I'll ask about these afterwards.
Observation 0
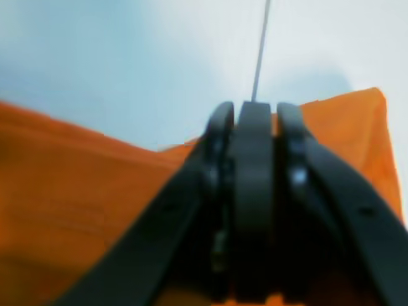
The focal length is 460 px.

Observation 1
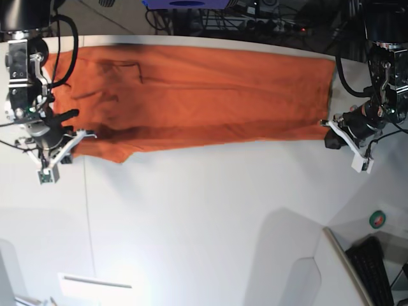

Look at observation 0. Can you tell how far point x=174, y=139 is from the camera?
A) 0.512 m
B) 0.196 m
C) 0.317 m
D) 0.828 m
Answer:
B
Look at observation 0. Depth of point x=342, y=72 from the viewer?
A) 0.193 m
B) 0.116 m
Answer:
A
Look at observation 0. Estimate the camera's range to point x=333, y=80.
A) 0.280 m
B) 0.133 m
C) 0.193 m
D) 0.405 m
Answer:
C
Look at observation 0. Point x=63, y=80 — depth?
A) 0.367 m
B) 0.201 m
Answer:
B
